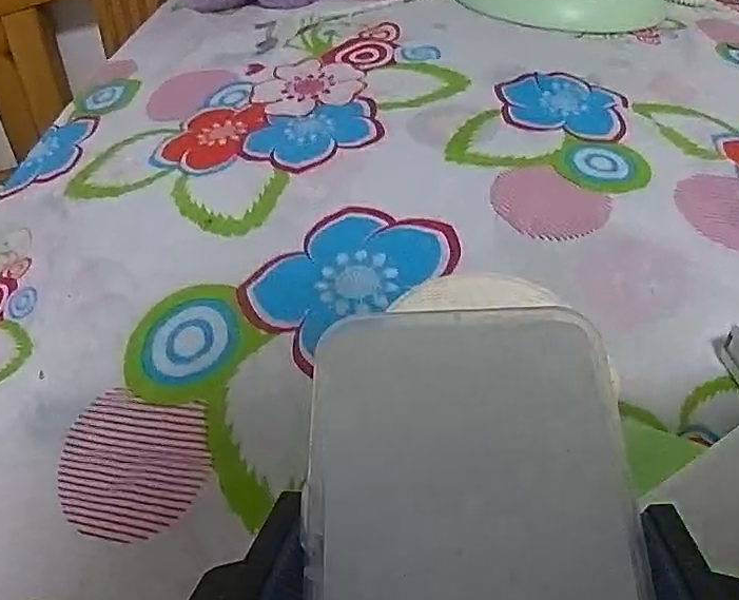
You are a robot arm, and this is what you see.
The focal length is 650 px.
In the real scene, the translucent plastic box located at (x=483, y=534) and pixel (x=31, y=341) are separated by twenty-two centimetres, point to point.
The camera depth at pixel (x=31, y=341) is twenty-four centimetres.
Pixel (x=244, y=541) lies at roughly eighteen centimetres from the camera.
The distance of pixel (x=7, y=269) from pixel (x=661, y=317) is about twenty-nine centimetres.
In the comparison between the translucent plastic box located at (x=483, y=534) and pixel (x=699, y=437), the closer to the camera is the translucent plastic box located at (x=483, y=534).
The 3D distance between pixel (x=312, y=462) and pixel (x=552, y=594) comes to five centimetres.
